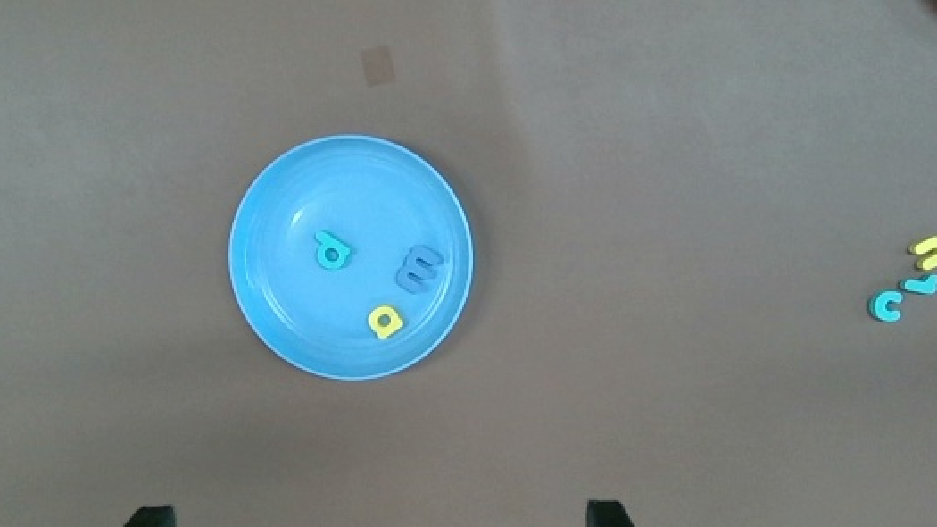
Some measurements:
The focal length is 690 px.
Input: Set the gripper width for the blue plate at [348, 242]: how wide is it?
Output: 19.6 centimetres.
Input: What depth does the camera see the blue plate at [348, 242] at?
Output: 57.3 centimetres.
